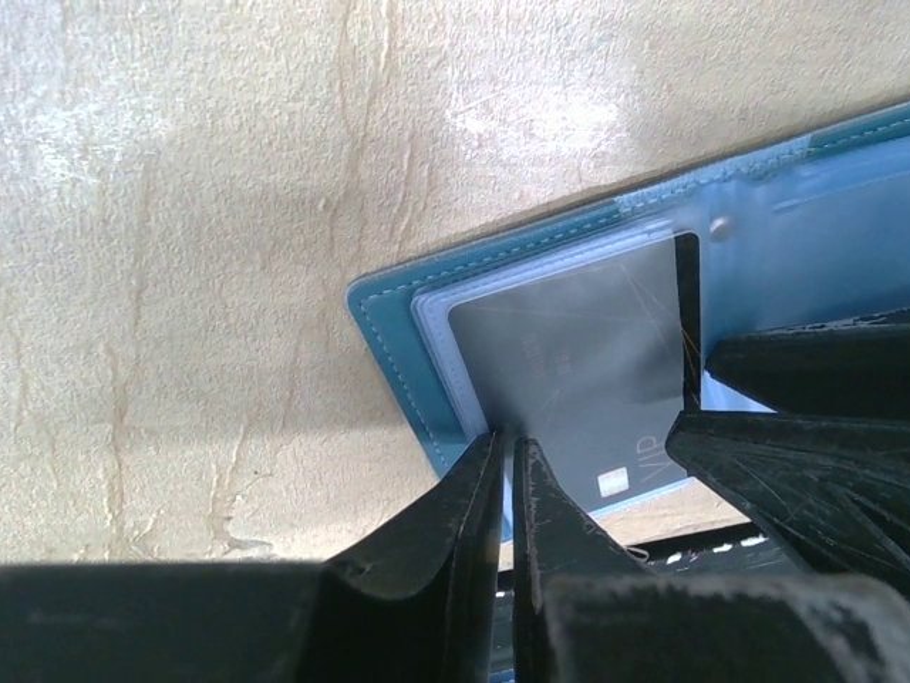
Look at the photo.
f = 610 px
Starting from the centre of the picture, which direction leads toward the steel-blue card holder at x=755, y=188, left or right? right
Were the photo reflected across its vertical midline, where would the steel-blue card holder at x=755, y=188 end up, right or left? left
